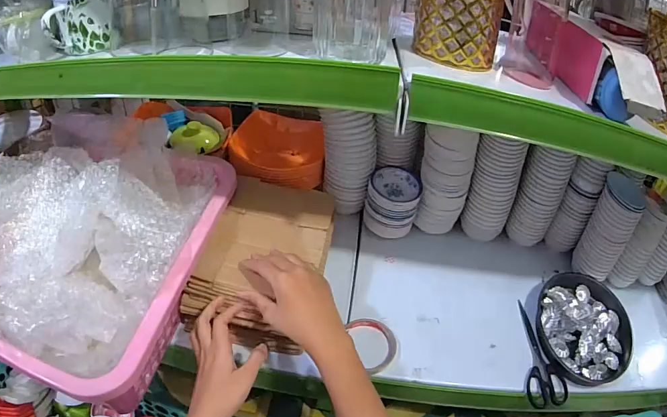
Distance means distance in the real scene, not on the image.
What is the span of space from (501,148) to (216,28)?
1.517 ft

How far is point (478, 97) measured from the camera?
36.8 cm

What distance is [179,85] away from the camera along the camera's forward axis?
1.205 feet

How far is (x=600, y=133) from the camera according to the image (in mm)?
386

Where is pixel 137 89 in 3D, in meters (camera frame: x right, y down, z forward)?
(-0.193, -0.123, 0.368)

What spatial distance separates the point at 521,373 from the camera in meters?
0.53

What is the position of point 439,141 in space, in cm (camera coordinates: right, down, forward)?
(17.1, -10.2, 63.0)

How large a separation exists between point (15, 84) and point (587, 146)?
0.67 metres

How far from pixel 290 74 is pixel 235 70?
5.2 centimetres

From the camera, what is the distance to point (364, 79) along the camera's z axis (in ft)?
1.16

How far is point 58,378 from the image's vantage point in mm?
306

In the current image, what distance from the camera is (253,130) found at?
29.45 inches

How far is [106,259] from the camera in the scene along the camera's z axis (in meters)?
0.42

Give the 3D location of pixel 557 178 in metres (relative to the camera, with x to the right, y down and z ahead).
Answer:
(0.405, -0.049, 0.651)

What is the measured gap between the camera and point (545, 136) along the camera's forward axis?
406 mm

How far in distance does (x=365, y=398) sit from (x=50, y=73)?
19.45 inches
